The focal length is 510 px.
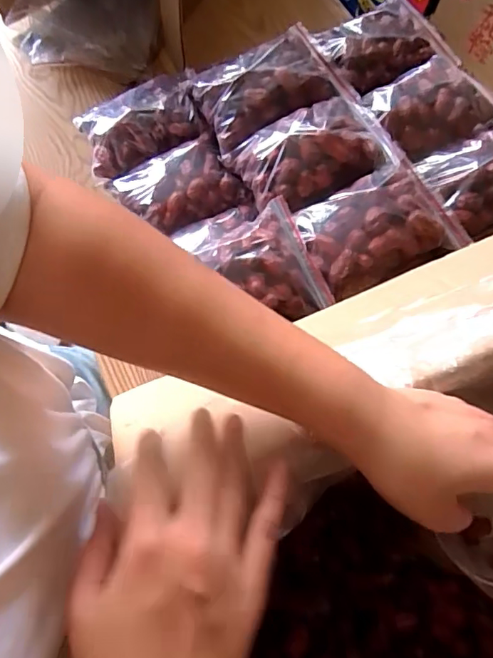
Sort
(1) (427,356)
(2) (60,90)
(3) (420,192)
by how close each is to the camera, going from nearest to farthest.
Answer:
(1) (427,356), (3) (420,192), (2) (60,90)

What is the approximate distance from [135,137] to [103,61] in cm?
24.5

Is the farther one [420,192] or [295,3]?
[295,3]

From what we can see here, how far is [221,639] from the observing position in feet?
0.87

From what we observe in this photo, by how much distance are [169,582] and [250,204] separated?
0.42 meters

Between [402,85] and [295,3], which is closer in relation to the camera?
[402,85]

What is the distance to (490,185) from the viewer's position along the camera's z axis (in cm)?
54.0

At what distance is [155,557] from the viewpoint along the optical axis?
0.843ft

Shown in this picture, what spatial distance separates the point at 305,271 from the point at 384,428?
25.6 cm

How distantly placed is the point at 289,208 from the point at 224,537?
0.35 m

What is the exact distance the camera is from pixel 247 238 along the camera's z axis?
495 millimetres

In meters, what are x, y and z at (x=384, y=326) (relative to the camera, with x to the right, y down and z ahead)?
(0.102, -0.007, 0.390)

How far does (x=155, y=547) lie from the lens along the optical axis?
0.26 meters

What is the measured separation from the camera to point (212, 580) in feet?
0.85

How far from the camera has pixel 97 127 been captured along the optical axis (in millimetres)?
597

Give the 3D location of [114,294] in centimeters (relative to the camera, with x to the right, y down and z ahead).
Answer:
(-7.3, -2.2, 27.5)

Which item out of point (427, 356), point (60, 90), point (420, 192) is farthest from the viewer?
point (60, 90)

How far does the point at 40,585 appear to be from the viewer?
27.0 cm

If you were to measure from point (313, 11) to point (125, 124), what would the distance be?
1.470ft

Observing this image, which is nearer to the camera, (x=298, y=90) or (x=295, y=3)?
(x=298, y=90)

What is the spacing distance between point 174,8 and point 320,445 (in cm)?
61.0

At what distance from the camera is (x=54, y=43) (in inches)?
28.48

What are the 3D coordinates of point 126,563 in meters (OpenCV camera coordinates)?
(-0.059, 0.109, 0.260)
